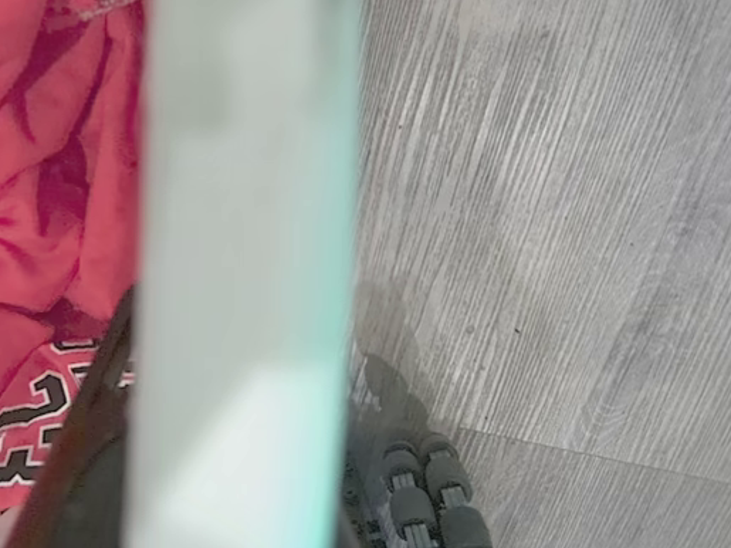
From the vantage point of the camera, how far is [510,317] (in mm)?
455

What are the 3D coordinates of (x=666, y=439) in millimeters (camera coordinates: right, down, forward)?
(178, 98, 504)

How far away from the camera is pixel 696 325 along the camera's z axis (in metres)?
0.475

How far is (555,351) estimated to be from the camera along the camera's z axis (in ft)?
1.539

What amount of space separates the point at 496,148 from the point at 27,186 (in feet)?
1.035

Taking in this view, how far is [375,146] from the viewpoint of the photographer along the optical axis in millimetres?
397

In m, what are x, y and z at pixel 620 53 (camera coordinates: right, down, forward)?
(0.132, -0.118, 0.404)

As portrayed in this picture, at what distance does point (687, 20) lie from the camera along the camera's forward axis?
0.403 metres

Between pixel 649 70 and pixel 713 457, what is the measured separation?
250mm

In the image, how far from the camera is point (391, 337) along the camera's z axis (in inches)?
17.43

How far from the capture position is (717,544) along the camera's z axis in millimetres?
542

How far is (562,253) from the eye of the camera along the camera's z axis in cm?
44.5

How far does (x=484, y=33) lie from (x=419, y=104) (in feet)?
0.162

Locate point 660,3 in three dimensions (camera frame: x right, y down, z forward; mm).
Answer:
(151, -142, 398)

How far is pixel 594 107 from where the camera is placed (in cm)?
41.4

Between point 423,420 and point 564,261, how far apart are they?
0.416 ft

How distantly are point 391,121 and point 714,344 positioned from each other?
0.236 m
